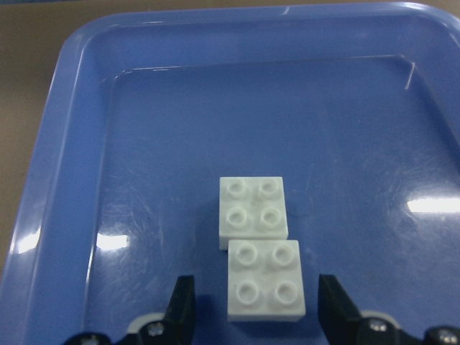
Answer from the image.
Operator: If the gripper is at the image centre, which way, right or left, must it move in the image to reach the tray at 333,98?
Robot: Right
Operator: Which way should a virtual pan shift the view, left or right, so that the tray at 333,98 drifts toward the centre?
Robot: Right
